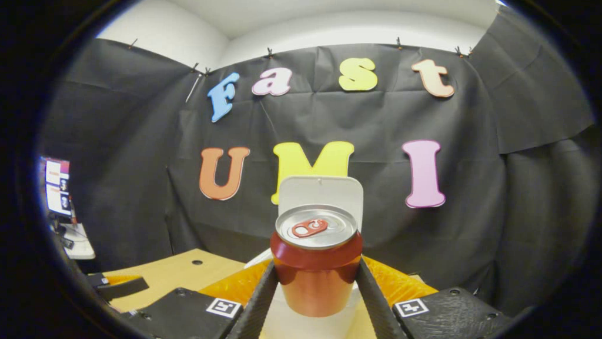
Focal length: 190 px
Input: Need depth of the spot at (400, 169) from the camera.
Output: about 0.651 m
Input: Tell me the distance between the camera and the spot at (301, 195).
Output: about 0.417 m
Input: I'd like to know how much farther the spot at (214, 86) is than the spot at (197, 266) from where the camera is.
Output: about 0.431 m
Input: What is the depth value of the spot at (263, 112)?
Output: about 0.907 m
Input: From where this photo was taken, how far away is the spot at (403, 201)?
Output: about 0.622 m
